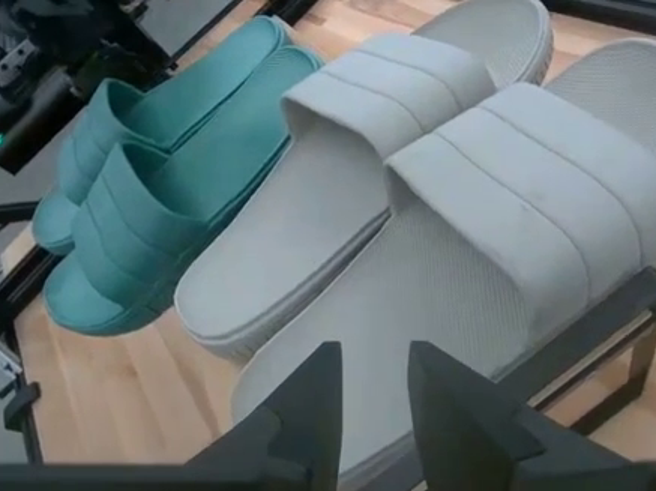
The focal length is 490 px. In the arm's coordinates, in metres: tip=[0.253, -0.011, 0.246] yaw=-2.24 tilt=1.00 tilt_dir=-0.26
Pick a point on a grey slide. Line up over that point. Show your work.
Grey slide: at (557, 189)
Going straight down, the gripper lands at: (568, 482)
Gap right in the picture ≈ 0.042 m (measured parallel to the ground, though from here the point appears left of the landing spot)
Gap up in the picture ≈ 0.073 m
Picture right, in the arm's axes = (cos(yaw), sin(yaw)) = (cos(-2.24), sin(-2.24)) = (-0.620, -0.784)
Picture up, in the arm's axes = (-sin(yaw), cos(yaw)) = (0.784, -0.620)
Move = gap right × picture right + gap up × picture up = 0.042 × (-0.620, -0.784) + 0.073 × (0.784, -0.620) = (0.031, -0.078) m
Goal = tip + move = (0.253, -0.011) + (0.031, -0.078) = (0.284, -0.089) m
Distance to move = √(0.031² + (-0.078)²) = 0.084 m
Lined up before the move (within 0.02 m)? 0.084 ≥ 0.02, so no
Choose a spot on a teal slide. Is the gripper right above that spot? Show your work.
Teal slide: at (153, 119)
Going straight down, the gripper lands at: (568, 482)
Gap right in the picture ≈ -0.230 m
Gap up in the picture ≈ 0.268 m
Picture right, in the arm's axes = (cos(yaw), sin(yaw)) = (cos(-2.24), sin(-2.24)) = (-0.620, -0.784)
Picture up, in the arm's axes = (-sin(yaw), cos(yaw)) = (0.784, -0.620)
Move = gap right × picture right + gap up × picture up = -0.230 × (-0.620, -0.784) + 0.268 × (0.784, -0.620) = (0.353, 0.014) m
Goal = tip + move = (0.253, -0.011) + (0.353, 0.014) = (0.606, 0.003) m
Distance to move = √(0.353² + 0.014²) = 0.353 m
Lined up (within 0.02 m)? 0.353 ≥ 0.02, so no
